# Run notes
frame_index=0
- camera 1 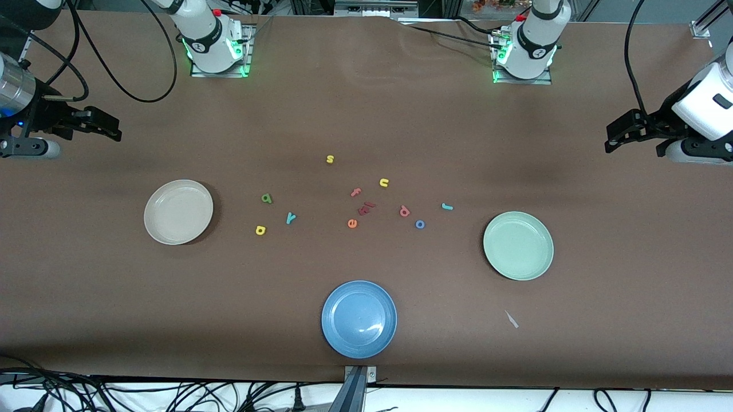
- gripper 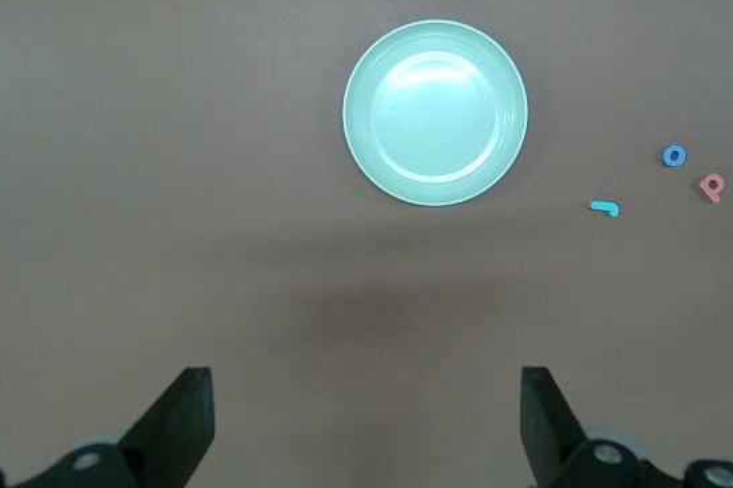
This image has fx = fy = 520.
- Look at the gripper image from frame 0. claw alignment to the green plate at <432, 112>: 44 millimeters right, 101 millimeters up.
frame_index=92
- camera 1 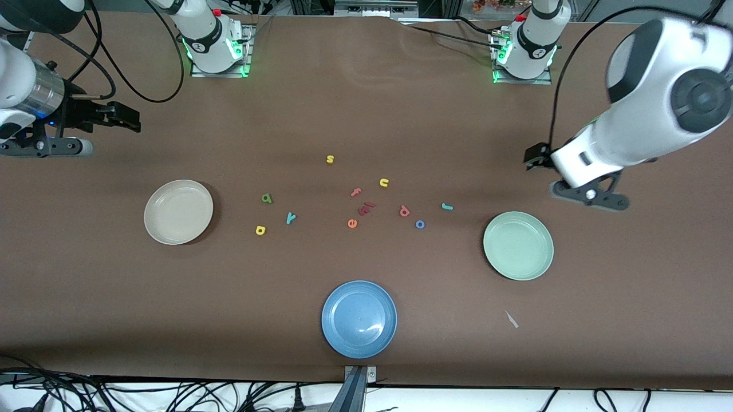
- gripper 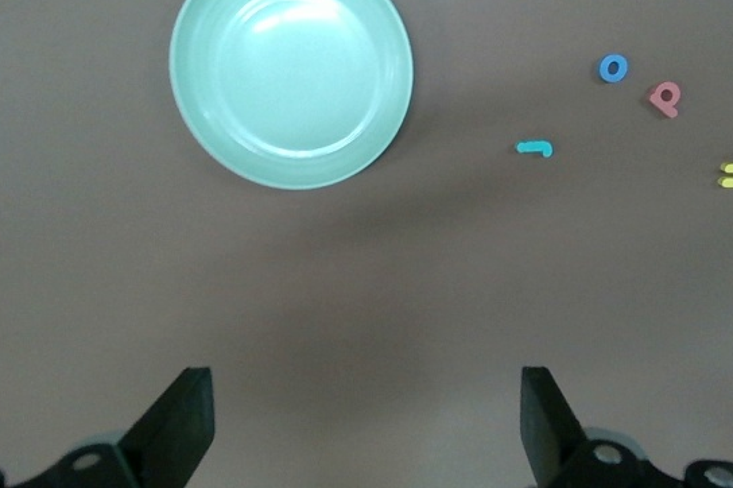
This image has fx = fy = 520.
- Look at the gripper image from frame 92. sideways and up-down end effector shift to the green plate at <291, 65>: 84 millimeters left, 136 millimeters up.
